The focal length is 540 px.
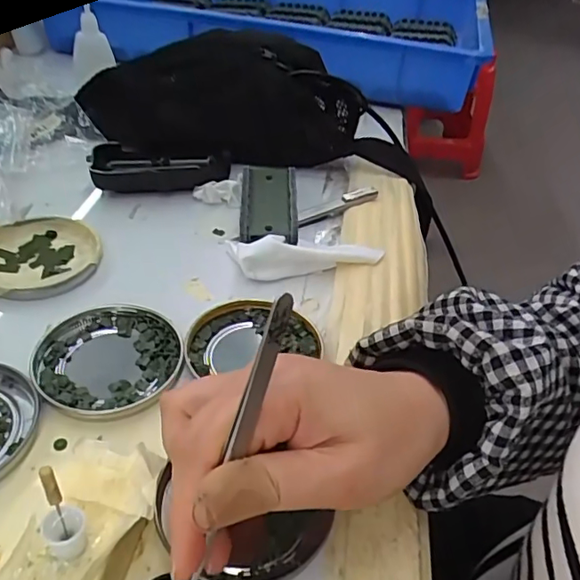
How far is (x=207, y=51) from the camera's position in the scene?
19.17 inches

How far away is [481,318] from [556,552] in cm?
10.7

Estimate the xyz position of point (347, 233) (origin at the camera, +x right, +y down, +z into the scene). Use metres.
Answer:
(0.044, -0.043, 0.414)

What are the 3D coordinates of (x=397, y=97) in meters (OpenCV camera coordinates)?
(0.122, -0.220, 0.615)

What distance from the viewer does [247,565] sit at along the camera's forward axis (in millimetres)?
227

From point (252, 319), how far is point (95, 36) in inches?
15.36

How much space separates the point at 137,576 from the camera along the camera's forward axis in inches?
8.79

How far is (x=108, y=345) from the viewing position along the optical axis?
0.319 m

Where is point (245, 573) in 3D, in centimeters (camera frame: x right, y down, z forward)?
(-1.9, 11.8, 22.5)

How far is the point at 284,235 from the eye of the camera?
1.296 ft

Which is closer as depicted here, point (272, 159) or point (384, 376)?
point (384, 376)

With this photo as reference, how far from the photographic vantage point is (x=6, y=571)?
0.188 metres

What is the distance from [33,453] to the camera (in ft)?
0.849

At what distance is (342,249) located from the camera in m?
0.386

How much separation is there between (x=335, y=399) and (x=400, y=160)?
13.74 inches

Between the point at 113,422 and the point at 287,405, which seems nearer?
the point at 287,405

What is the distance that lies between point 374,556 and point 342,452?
6.7cm

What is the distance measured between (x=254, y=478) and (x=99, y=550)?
0.212ft

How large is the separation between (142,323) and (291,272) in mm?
109

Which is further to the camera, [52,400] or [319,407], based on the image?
[52,400]

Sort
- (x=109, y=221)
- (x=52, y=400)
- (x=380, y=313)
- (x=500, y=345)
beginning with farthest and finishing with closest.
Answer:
(x=109, y=221), (x=380, y=313), (x=52, y=400), (x=500, y=345)

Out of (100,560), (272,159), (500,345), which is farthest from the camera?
(272,159)

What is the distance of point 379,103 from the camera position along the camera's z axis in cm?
61.3
